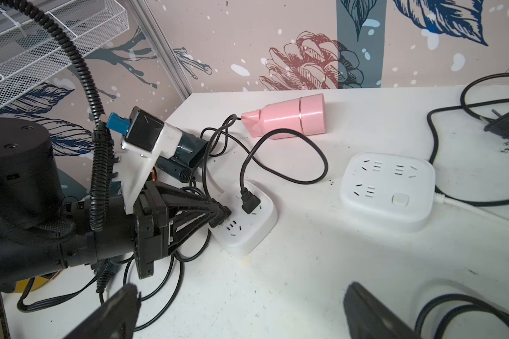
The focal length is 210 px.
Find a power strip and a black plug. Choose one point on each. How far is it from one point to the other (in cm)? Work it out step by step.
Power strip: at (244, 229), depth ≈ 30.3 cm
Black plug: at (250, 201), depth ≈ 31.5 cm
Gap in the image plane ≈ 3.8 cm
Depth gap = 31.5 - 30.3 = 1.2 cm
Straight-line distance = √(gap in the image plane² + depth gap²) = √(3.8² + 1.2²) = 4.0 cm
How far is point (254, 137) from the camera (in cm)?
47.5
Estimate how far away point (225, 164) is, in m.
0.46
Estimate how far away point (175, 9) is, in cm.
60.2
